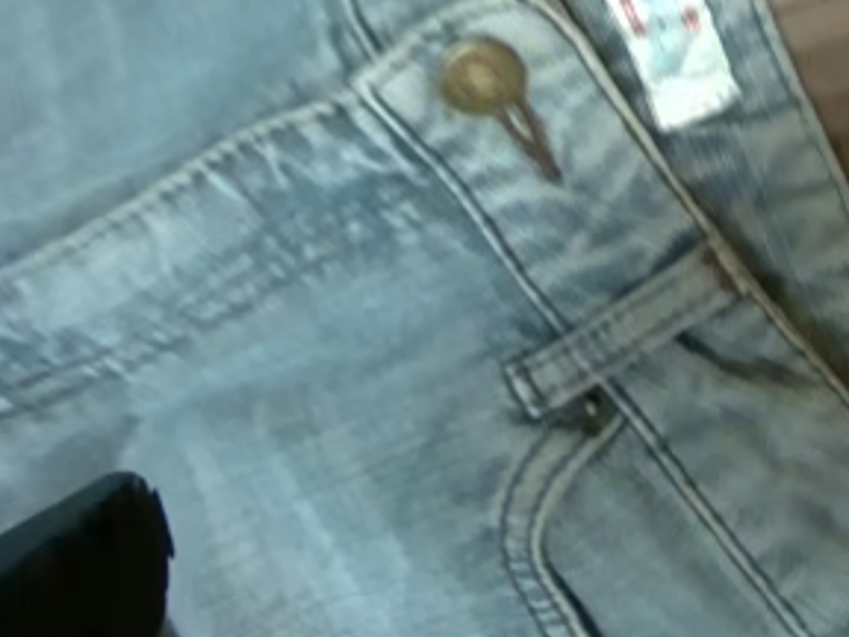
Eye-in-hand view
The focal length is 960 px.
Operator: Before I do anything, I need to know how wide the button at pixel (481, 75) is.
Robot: About 1.8 cm
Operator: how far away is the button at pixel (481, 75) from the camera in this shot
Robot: About 20.7 cm
